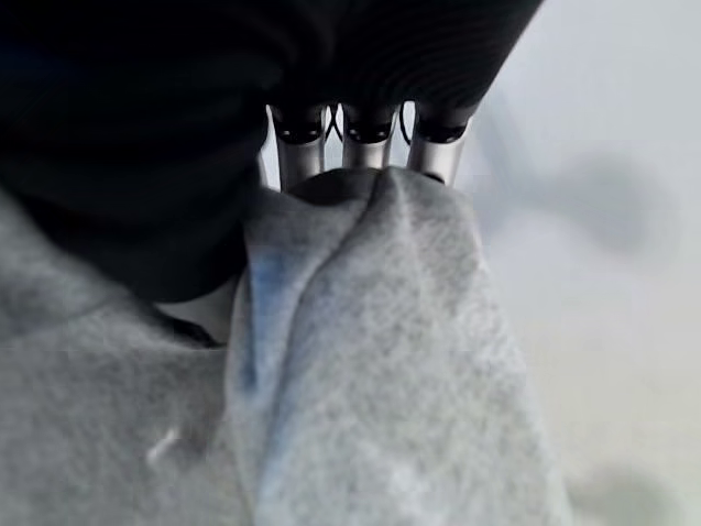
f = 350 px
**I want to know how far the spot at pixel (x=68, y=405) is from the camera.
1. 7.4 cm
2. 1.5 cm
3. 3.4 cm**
1. 7.4 cm

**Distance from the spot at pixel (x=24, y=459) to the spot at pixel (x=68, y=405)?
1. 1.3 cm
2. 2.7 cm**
1. 1.3 cm

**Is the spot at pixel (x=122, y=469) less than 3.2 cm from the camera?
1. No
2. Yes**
1. No

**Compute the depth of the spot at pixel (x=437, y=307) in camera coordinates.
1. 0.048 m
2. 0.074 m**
2. 0.074 m

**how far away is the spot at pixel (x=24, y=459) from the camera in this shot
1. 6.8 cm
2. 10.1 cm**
1. 6.8 cm

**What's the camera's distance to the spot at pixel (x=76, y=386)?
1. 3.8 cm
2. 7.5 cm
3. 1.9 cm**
2. 7.5 cm

